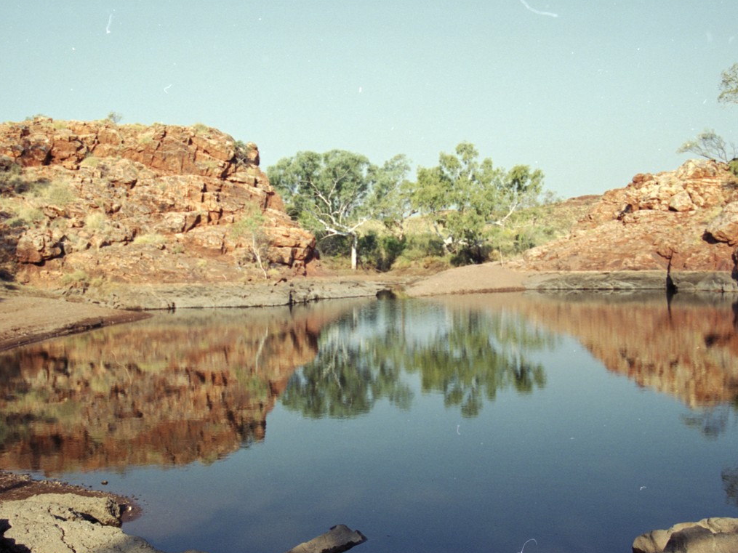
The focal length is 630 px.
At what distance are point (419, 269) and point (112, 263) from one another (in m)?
25.8

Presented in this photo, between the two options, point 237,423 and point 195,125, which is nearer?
point 237,423

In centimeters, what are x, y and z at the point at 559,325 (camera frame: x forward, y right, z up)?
(2470, 733, -190)

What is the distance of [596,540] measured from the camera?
23.2ft

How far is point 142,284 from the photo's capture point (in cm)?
3331

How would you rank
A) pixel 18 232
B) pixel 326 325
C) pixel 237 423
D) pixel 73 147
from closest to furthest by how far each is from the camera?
pixel 237 423
pixel 326 325
pixel 18 232
pixel 73 147

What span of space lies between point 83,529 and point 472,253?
4781 centimetres

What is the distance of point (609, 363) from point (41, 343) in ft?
58.7

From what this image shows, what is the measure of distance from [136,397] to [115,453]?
4.07 m

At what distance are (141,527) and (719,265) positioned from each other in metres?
36.3

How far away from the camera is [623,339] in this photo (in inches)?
813

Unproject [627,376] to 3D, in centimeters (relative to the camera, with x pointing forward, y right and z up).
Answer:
(1555, 622, -242)

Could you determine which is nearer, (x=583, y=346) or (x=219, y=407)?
(x=219, y=407)

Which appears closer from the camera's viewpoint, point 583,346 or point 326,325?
point 583,346

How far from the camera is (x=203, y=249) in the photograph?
3846 centimetres

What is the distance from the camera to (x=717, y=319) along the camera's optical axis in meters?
24.4

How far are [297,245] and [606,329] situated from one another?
79.1 ft

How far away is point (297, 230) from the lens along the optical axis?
4352 centimetres

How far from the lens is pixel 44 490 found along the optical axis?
8063mm

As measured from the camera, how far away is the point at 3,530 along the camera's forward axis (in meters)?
5.85

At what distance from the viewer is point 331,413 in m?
12.9

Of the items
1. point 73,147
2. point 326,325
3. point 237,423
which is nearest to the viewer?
point 237,423

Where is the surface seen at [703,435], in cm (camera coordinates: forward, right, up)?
(1075, 555, -264)
